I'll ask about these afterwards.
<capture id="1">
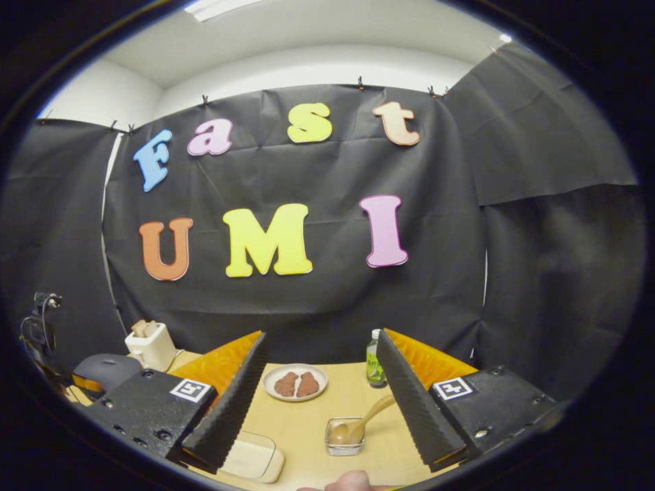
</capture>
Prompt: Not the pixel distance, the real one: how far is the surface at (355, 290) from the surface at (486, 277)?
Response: 24.0 inches

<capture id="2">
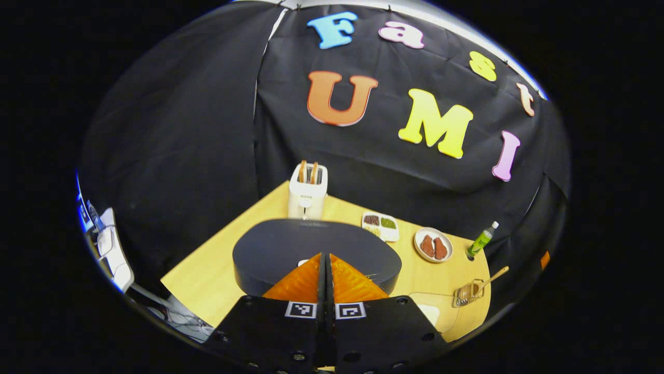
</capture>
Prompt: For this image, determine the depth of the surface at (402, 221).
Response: 27.1 inches

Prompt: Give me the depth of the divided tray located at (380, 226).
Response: 24.7 inches

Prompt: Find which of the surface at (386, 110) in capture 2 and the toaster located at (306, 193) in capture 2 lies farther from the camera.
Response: the surface at (386, 110) in capture 2

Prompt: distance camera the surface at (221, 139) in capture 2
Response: 25.2 inches

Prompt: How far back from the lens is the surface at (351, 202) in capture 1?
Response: 33.5 inches

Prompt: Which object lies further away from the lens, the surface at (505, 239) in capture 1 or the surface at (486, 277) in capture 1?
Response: the surface at (486, 277) in capture 1

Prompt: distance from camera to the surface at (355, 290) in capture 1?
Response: 32.4 inches

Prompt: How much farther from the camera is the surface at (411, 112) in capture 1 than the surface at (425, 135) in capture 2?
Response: 9.2 inches

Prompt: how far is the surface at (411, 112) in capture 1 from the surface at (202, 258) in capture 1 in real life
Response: 50.5 inches

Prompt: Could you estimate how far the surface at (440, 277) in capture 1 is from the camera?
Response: 32.0 inches

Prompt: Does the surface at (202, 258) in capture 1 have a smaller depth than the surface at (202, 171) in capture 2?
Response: no

